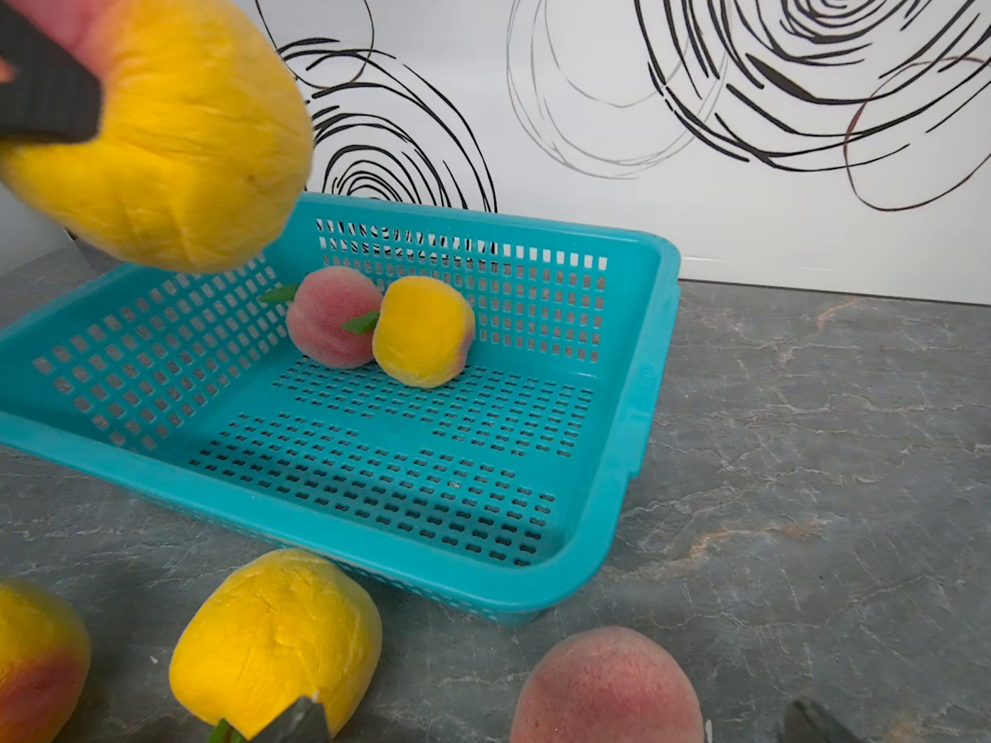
Right now, the teal basket at (457, 489) is 22.6 cm from the gripper tips.
